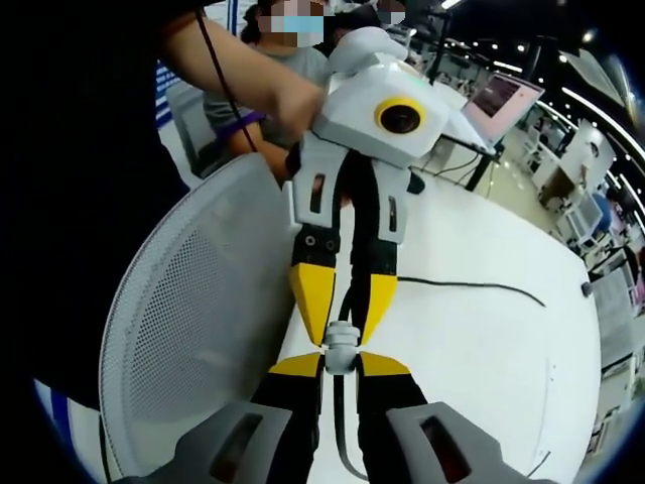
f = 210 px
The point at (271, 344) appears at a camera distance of 28 centimeters.
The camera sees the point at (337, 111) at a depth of 10 centimeters.
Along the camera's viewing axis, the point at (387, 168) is 14 centimeters out.
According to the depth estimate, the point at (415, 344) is 27 centimeters from the camera.
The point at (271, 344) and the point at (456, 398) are 29 centimeters apart.
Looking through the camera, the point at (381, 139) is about 11 centimeters away.
